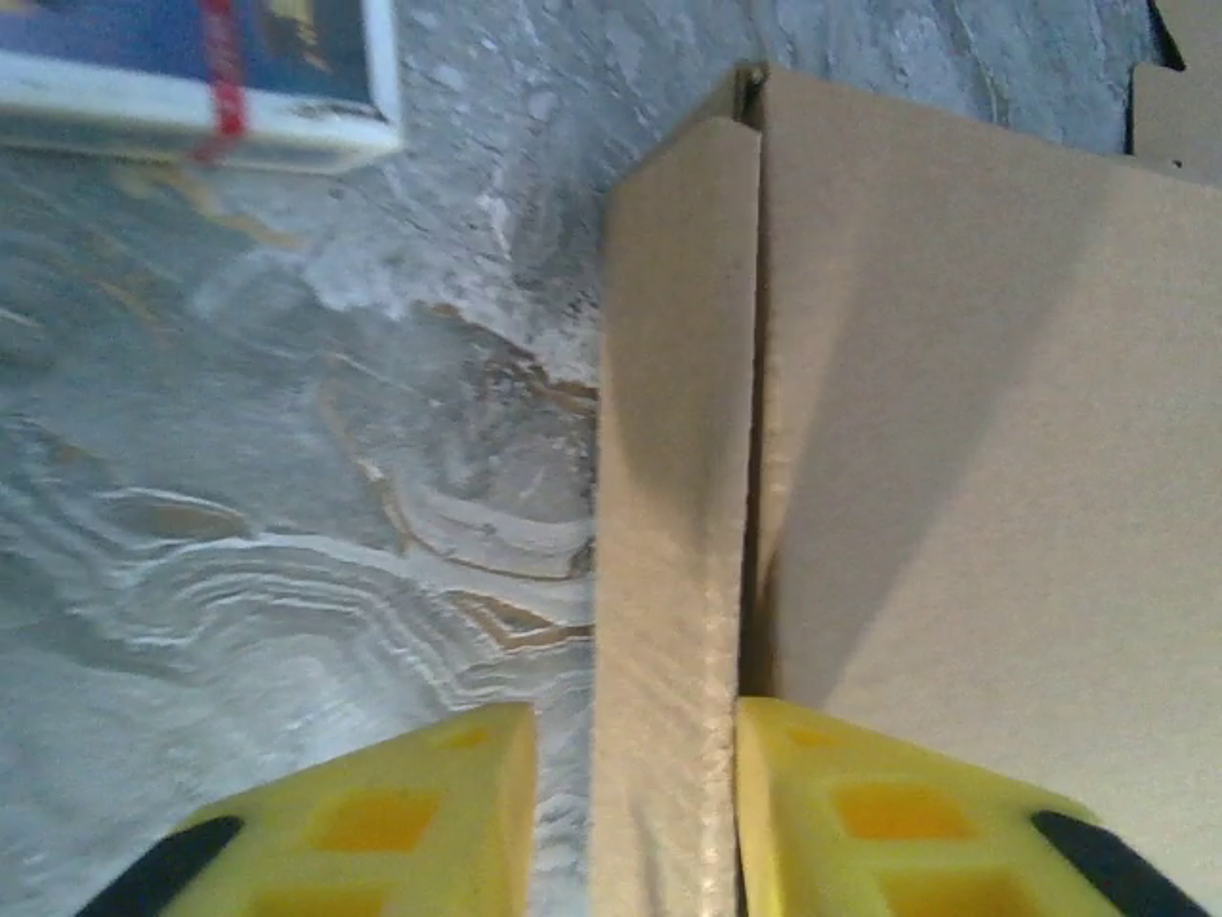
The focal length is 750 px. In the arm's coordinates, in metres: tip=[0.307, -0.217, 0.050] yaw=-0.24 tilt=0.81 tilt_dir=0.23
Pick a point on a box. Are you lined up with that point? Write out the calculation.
Box: pixel (913, 342)
Where the gripper would land if it went straight down: (477, 661)
Error right in the image ≈ 0.039 m
Error up in the image ≈ 0.050 m
Image right, in the arm's axes = (cos(yaw), sin(yaw)) = (cos(-0.24), sin(-0.24)) = (0.971, -0.238)
Image up, in the arm's axes = (-sin(yaw), cos(yaw)) = (0.238, 0.971)
Move = error right × image right + error up × image up = 0.039 × (0.971, -0.238) + 0.050 × (0.238, 0.971) = (0.050, 0.039) m
Goal = tip + move = (0.307, -0.217) + (0.050, 0.039) = (0.357, -0.178) m
Distance to move = √(0.050² + 0.039²) = 0.063 m
Lined up (within 0.02 m)? 0.063 ≥ 0.02, so no
